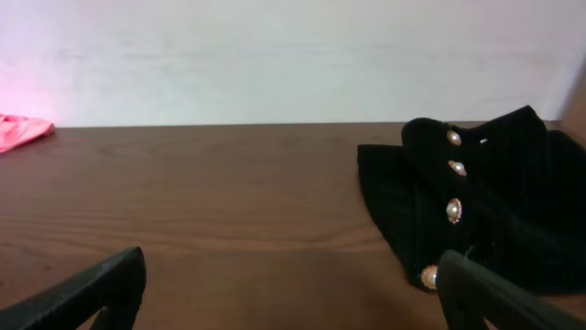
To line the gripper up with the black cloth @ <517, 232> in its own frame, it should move 20.2 cm right and 9.4 cm down.
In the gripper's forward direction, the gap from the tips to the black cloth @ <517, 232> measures 14.3 cm.
